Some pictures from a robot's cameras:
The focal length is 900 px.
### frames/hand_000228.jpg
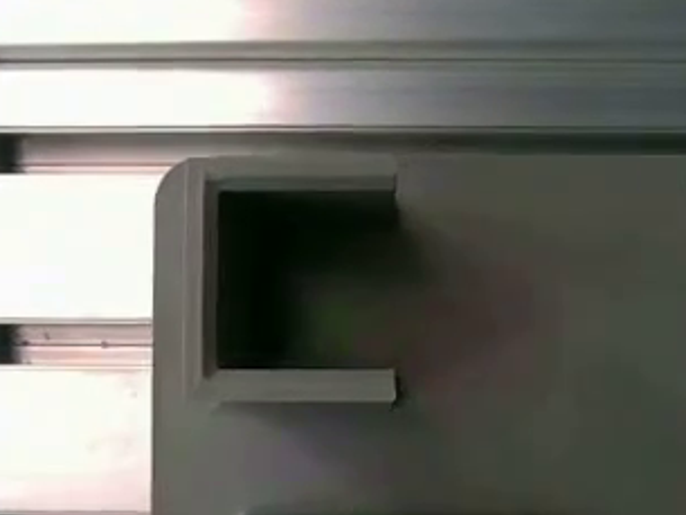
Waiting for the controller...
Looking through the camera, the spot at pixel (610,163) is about 17.9 centimetres away.
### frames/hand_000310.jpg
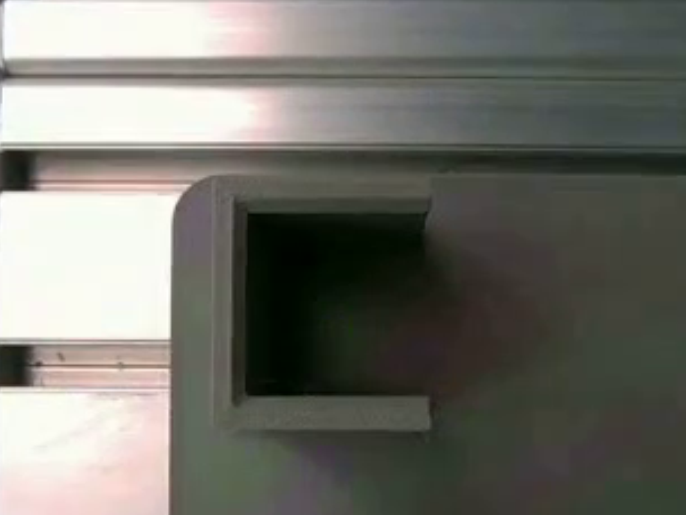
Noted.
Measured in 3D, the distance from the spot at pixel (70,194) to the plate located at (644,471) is 12.7 centimetres.
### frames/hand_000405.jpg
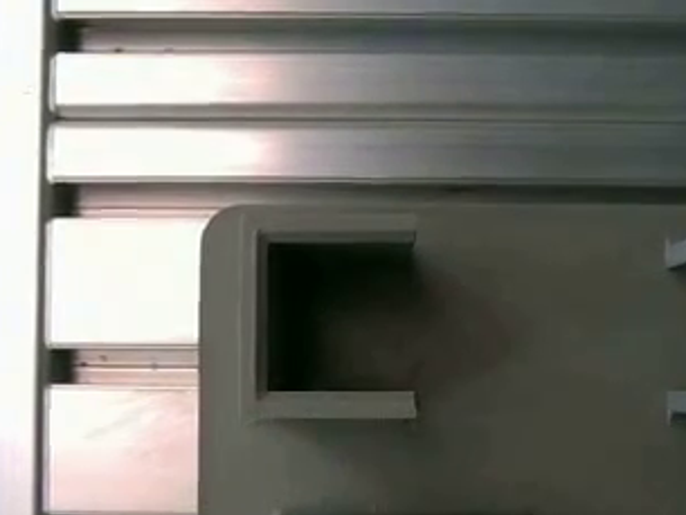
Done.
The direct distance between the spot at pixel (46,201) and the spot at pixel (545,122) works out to 12.2 centimetres.
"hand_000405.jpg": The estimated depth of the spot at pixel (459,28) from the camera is 22.2 centimetres.
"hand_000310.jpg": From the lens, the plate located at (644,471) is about 16.9 centimetres away.
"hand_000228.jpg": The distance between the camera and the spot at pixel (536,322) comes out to 17.5 centimetres.
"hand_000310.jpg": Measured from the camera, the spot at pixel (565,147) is 18.4 centimetres away.
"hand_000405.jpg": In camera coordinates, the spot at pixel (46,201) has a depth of 21.8 centimetres.
